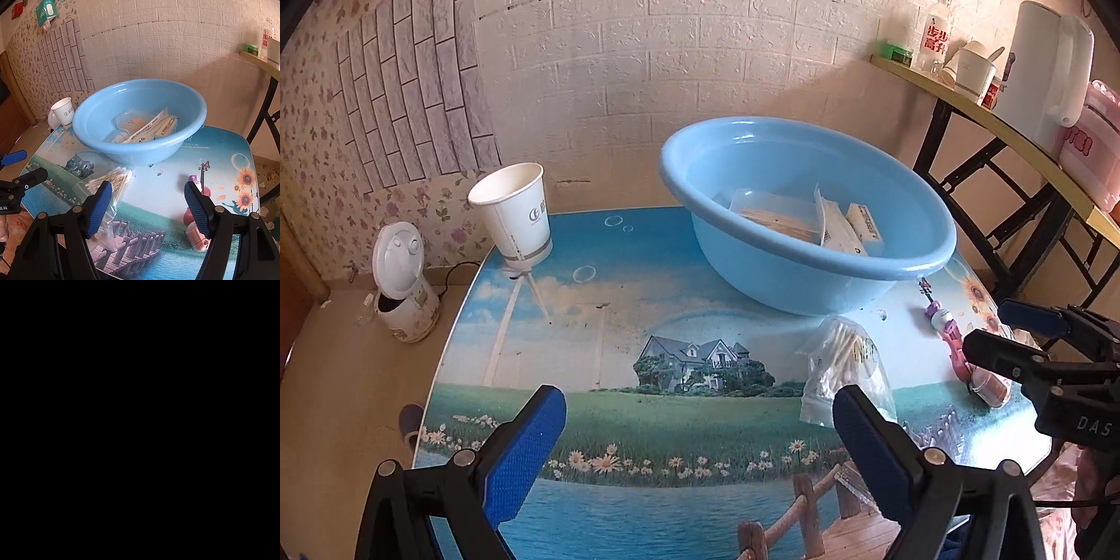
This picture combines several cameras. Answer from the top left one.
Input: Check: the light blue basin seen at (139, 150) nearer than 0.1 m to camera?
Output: no
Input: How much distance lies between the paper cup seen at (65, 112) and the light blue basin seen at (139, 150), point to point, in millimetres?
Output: 316
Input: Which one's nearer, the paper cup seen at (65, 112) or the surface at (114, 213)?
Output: surface at (114, 213)
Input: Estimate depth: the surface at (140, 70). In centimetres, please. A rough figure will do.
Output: 67
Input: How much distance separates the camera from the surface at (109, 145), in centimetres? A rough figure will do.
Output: 16
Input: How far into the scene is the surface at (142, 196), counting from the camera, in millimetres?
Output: 202
